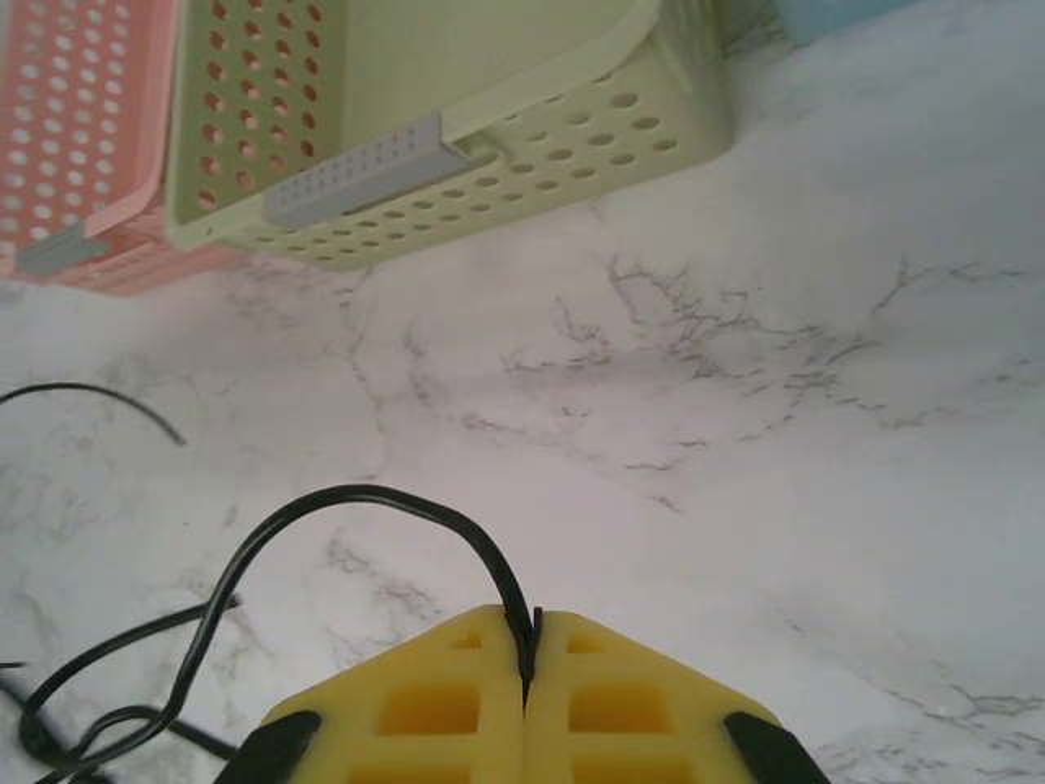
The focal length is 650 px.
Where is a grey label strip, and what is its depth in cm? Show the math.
Location: (409, 159)
Edges: (351, 151), (372, 201)
Size in pixels = √((372 - 351)² + (201 - 151)²) = 54 px
Real size ≈ 1.6 cm
Depth = focal length × real size / size in pixels = 650 × 1.6 / 54 = 19.3 cm
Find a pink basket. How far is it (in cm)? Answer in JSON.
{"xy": [88, 64], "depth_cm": 43.6}
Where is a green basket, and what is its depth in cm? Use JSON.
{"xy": [332, 172], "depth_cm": 19.8}
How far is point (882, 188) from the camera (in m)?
0.188
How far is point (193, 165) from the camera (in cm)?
26.2
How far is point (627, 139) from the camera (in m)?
0.197
